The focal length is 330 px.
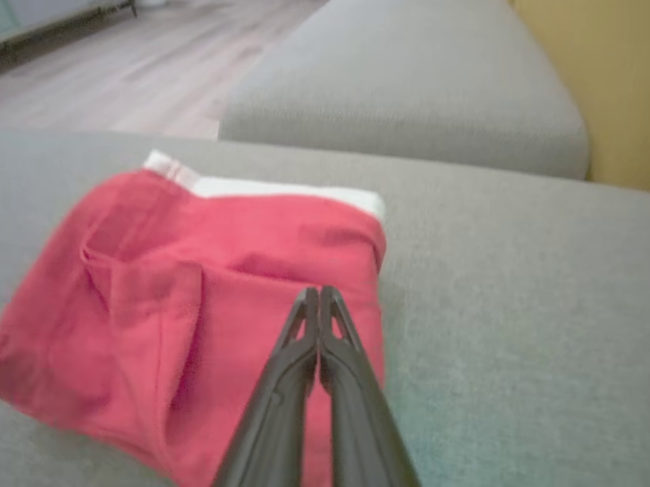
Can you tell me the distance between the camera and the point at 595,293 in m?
0.20

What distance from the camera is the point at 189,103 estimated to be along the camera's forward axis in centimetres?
139.0

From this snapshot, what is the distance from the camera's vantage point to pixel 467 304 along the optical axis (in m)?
0.19

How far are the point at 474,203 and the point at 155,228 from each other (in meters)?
0.23

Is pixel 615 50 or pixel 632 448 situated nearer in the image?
pixel 632 448

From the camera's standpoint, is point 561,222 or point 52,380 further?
point 561,222

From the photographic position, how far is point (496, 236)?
23.6 cm

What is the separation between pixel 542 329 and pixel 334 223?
0.427 feet

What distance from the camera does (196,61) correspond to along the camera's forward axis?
1.78 meters

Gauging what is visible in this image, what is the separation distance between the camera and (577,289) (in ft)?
0.67

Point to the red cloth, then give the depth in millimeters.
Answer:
(185, 305), 130 millimeters

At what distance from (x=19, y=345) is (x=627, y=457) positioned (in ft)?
0.84

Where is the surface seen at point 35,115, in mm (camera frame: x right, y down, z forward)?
(-1204, -537, 1350)

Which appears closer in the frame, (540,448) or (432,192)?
(540,448)

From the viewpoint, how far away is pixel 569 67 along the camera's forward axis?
62.9cm

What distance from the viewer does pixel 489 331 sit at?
0.18 meters

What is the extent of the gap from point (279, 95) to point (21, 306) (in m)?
0.48

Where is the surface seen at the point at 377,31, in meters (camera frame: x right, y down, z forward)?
(0.103, -0.420, 0.691)
